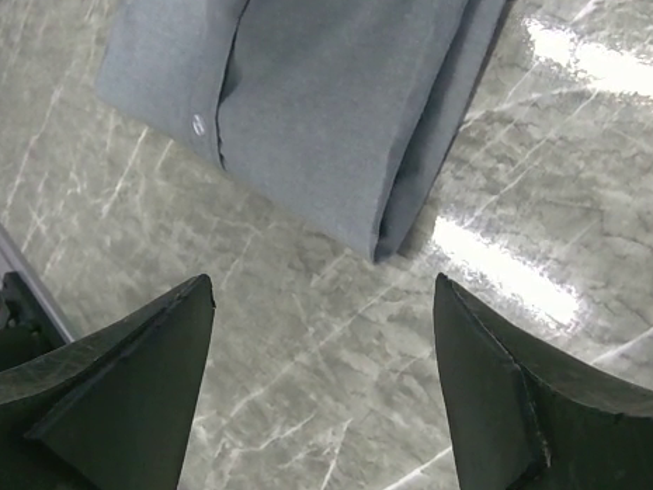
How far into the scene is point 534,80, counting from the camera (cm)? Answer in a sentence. The camera sees point 534,80 at a depth of 21.5 centimetres.
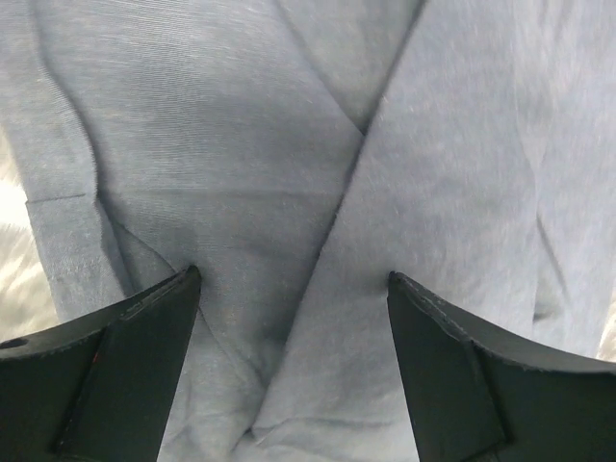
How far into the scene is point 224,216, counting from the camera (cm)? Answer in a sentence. The camera sees point 224,216 at a depth of 14.4 centimetres.
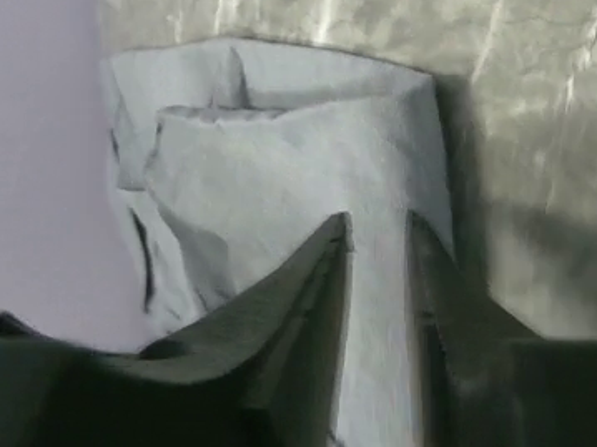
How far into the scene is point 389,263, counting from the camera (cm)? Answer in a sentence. The camera sees point 389,263 at a depth of 17.3 centimetres.
